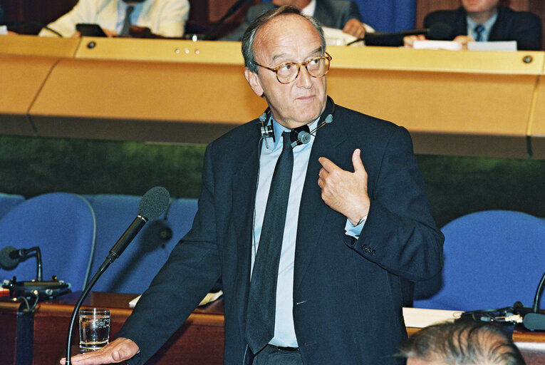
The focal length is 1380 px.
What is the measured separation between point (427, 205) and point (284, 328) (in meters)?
0.41

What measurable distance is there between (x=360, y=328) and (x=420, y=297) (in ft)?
7.97

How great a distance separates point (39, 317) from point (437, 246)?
6.59 feet

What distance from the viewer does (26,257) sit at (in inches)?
204

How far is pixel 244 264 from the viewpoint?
315 cm

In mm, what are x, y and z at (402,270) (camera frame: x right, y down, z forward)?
(265, 179, 2807)

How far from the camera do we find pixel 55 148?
767 cm

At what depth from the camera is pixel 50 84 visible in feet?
21.1

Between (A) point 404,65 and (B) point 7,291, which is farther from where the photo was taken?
(A) point 404,65

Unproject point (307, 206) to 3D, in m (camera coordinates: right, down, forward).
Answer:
(0.08, 0.05, 3.05)

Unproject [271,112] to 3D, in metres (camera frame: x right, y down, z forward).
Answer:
(0.00, -0.18, 3.52)

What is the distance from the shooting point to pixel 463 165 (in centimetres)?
683

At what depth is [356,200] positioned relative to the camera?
279cm

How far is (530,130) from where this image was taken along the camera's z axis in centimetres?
557

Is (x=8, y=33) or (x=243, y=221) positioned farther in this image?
(x=8, y=33)

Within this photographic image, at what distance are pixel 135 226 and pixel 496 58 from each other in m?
3.40

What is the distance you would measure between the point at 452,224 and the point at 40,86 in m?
2.16

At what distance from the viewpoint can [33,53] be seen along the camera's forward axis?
22.5ft

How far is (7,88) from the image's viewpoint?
6.47 metres

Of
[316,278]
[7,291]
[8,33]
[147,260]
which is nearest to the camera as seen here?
[316,278]

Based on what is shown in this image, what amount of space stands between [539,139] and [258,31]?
2.33m

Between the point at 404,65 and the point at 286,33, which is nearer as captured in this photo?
the point at 286,33

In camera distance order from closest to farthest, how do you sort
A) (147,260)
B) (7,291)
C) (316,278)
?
1. (316,278)
2. (7,291)
3. (147,260)
